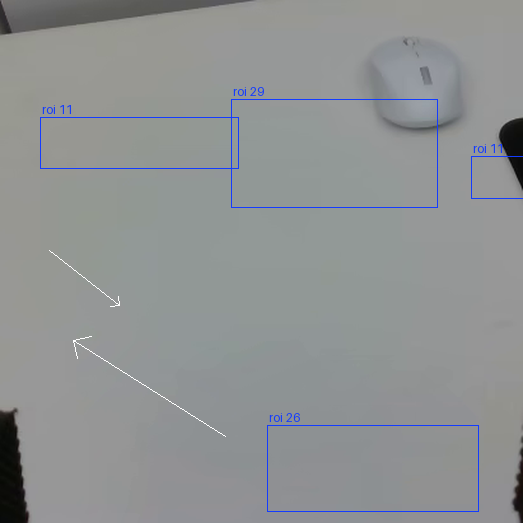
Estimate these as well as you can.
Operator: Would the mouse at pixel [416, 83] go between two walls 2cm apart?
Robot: Nope
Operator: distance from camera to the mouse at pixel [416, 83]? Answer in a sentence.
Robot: It's roughly 55.7cm from the lens.
